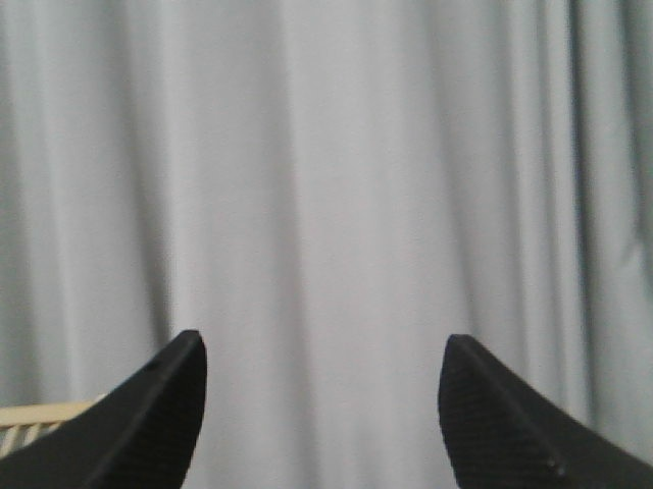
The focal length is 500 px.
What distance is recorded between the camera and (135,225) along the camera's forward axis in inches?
20.37

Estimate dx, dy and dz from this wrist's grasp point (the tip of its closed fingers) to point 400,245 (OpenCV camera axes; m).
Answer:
(0.072, -0.012, 0.375)

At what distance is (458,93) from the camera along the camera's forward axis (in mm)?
494

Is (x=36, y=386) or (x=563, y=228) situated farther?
(x=36, y=386)

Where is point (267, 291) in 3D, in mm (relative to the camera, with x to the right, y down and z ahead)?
(-60, 70, 514)

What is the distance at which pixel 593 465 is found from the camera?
67mm

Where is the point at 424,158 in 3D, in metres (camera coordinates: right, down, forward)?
(0.094, -0.063, 0.484)

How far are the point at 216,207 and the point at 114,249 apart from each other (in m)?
0.11

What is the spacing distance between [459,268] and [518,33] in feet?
0.74

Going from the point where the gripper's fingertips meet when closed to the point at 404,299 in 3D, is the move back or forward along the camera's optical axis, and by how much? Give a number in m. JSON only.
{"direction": "forward", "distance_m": 0.381}

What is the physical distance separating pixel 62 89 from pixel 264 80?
0.20m

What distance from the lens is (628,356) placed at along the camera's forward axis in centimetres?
47.5

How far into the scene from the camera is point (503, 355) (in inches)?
20.58

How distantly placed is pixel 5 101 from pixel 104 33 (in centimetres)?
12.7

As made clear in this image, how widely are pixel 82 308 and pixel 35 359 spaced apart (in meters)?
0.08

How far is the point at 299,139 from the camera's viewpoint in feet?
1.74

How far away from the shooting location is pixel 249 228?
0.51 m

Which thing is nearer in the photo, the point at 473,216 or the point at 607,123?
the point at 607,123

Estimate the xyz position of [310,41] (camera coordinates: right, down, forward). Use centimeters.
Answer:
(-1.7, -18.5, 51.2)

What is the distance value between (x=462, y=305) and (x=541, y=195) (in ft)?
0.42

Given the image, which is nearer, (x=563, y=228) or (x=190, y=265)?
(x=563, y=228)

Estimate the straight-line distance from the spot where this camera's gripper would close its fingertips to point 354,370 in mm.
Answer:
450

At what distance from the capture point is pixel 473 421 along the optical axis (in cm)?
9.4

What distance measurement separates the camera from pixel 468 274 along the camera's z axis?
1.676 ft

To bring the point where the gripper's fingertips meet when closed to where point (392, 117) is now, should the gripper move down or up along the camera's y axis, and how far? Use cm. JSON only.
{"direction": "up", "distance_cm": 13.6}
